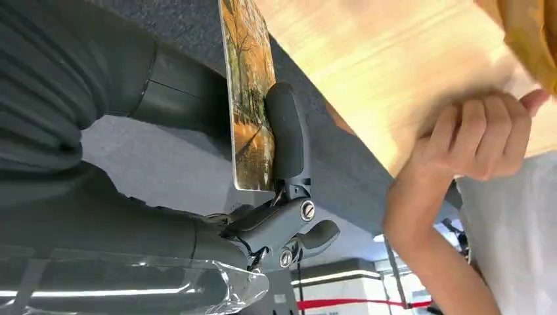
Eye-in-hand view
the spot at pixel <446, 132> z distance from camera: 29 cm
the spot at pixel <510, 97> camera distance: 28 cm
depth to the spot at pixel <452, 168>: 30 cm
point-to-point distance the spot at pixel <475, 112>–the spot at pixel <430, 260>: 33 cm
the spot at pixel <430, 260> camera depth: 50 cm
